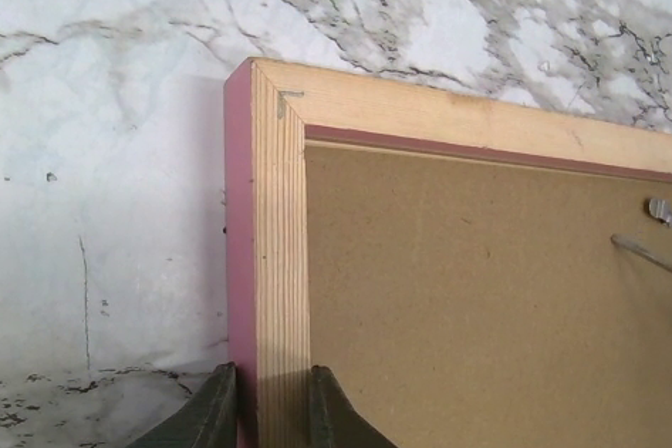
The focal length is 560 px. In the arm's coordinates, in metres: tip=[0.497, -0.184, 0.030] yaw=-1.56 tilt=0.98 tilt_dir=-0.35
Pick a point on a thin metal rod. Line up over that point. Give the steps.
Thin metal rod: at (618, 241)
Spot straight below the gripper: (275, 378)
Gap right in the picture: about 0.144 m
Gap up in the picture: about 0.045 m
Picture right, in the arm's axes = (cos(yaw), sin(yaw)) = (cos(-1.56), sin(-1.56)) = (0.011, -1.000)
Picture up, in the arm's axes = (-sin(yaw), cos(yaw)) = (1.000, 0.011)
Move = gap right * picture right + gap up * picture up = 0.144 * (0.011, -1.000) + 0.045 * (1.000, 0.011) = (0.047, -0.144) m
Goal = tip + move = (0.497, -0.184) + (0.047, -0.144) = (0.544, -0.328) m
Distance to move = sqrt(0.047^2 + (-0.144)^2) = 0.151 m
Lined up before moving (within 0.02 m)? 0.151 >= 0.02, so no
